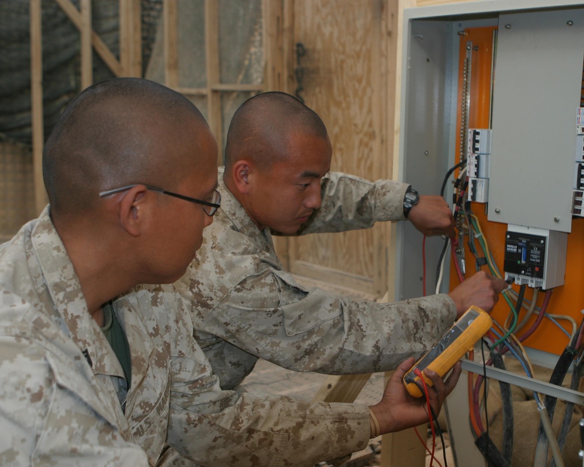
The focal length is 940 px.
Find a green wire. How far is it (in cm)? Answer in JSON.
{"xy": [498, 275], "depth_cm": 148.3}
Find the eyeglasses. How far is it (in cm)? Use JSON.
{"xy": [207, 204], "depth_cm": 108.1}
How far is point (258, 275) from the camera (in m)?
1.312
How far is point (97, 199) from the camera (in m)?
1.020
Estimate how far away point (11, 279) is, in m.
0.983
